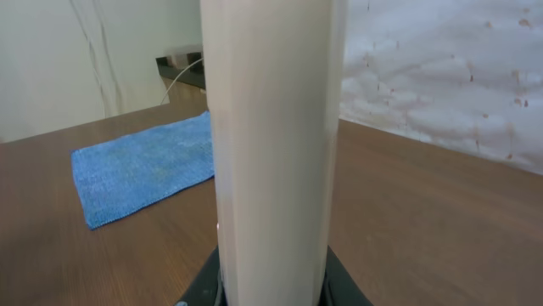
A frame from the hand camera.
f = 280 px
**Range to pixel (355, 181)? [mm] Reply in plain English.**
Pixel (355, 181) appears at a camera distance of 384 millimetres.

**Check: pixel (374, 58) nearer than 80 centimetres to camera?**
yes

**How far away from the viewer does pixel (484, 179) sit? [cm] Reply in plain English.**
Along the camera's viewing axis, pixel (484, 179) is 36.2 centimetres out.

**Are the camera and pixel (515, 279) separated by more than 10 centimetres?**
yes

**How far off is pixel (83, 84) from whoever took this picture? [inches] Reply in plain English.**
The estimated depth of pixel (83, 84) from the camera is 57.0 inches.

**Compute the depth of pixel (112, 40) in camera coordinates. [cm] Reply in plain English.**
From the lens, pixel (112, 40) is about 147.5 centimetres away.

